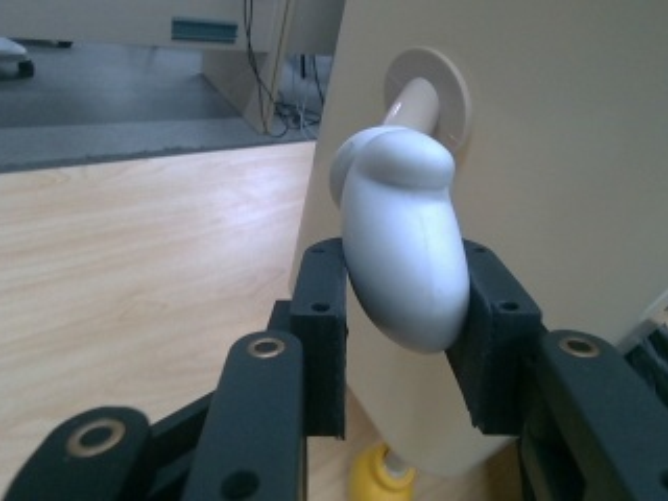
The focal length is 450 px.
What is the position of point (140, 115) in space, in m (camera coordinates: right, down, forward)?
(-0.705, -0.493, 1.672)

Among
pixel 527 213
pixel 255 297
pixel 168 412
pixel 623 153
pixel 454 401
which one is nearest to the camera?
pixel 623 153

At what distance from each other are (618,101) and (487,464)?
253 millimetres

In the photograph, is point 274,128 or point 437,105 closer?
point 437,105

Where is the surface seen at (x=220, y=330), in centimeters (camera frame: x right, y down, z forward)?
(-8.0, 5.7, 32.2)

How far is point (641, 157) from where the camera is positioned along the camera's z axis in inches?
4.77

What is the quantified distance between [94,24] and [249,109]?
0.644 metres

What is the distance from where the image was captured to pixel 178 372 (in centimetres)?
28.9

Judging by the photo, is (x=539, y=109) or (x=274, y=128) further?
(x=274, y=128)

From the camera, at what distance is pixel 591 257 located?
13.7 centimetres

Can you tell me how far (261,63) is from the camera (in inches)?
65.18

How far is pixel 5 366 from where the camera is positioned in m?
0.264

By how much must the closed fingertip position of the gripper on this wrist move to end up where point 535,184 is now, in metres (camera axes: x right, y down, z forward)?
(0.052, -0.029, 0.030)

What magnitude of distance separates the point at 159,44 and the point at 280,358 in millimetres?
1566

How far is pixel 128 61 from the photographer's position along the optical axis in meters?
1.958

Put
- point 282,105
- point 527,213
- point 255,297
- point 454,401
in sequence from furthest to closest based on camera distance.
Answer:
1. point 282,105
2. point 255,297
3. point 454,401
4. point 527,213

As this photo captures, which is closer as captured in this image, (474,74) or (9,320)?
(474,74)

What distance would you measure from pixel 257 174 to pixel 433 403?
0.357m

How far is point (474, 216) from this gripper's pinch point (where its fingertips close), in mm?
65

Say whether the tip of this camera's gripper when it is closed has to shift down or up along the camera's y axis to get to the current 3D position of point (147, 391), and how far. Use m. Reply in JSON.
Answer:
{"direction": "down", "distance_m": 0.077}

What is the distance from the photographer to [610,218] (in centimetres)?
13.0

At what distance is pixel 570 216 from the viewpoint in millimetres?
138

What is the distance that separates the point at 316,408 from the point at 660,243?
0.365 ft

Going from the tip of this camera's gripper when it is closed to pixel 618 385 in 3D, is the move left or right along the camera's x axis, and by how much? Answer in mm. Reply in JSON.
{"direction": "right", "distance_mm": 25}

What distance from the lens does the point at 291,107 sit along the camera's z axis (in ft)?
6.610

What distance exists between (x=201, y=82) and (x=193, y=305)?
6.266ft

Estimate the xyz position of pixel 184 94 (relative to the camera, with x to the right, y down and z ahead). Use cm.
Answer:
(-61.3, -64.1, 187.8)
